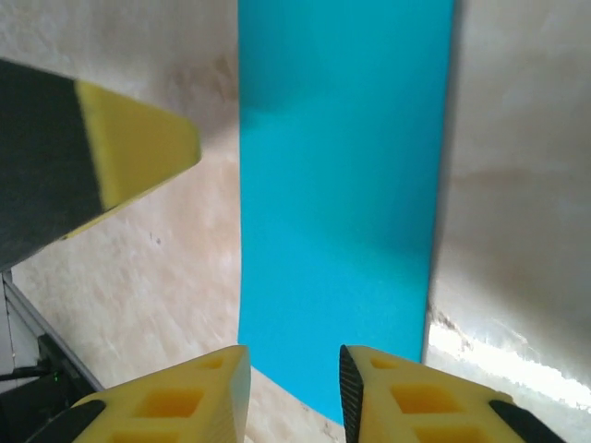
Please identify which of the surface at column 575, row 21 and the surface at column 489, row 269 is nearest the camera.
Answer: surface at column 575, row 21
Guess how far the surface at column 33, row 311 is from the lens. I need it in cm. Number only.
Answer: 49.0
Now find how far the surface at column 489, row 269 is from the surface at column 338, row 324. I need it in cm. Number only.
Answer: 6.4
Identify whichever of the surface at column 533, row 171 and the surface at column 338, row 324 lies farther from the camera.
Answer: surface at column 338, row 324
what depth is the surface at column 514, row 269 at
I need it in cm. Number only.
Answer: 10.4
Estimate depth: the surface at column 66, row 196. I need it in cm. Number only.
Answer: 9.7
